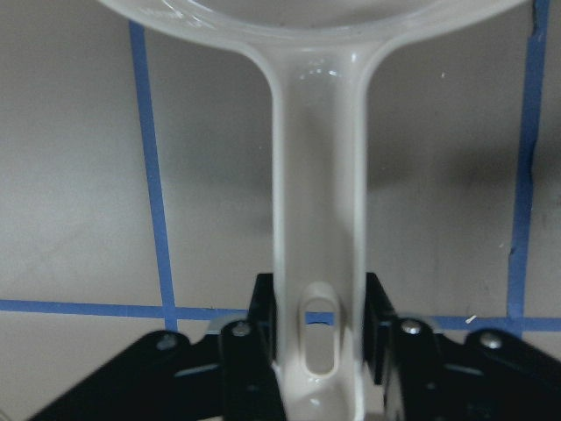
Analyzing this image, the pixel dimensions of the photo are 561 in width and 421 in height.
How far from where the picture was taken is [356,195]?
16.1 centimetres

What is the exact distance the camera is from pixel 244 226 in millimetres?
280

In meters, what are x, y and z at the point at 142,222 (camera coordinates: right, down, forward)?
(-0.102, 0.009, 0.292)

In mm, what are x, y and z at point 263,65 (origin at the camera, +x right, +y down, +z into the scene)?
(-8, -56, 157)

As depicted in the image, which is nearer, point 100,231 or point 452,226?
point 452,226

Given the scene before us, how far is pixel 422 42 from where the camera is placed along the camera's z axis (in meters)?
0.245

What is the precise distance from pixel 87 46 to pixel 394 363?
0.286 metres

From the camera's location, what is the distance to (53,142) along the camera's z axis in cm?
29.4

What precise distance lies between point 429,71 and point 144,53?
18.6cm

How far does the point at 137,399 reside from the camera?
0.088m

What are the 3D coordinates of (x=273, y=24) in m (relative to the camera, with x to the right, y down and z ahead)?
(-0.005, -0.077, 0.168)

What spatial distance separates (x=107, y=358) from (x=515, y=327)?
291 millimetres

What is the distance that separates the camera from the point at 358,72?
158mm

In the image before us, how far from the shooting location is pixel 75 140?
0.956 ft

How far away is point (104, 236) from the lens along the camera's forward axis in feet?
0.977

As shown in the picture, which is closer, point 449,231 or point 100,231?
point 449,231

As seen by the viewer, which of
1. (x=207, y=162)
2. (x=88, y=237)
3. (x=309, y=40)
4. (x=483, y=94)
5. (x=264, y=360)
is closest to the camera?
(x=264, y=360)

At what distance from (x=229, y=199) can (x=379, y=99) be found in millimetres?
119

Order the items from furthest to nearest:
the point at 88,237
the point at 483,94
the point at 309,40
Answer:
the point at 88,237
the point at 483,94
the point at 309,40

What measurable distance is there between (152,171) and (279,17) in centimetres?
15.6

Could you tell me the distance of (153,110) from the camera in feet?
0.915

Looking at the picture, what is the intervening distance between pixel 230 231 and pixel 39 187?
148mm

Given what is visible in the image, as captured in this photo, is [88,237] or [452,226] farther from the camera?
[88,237]
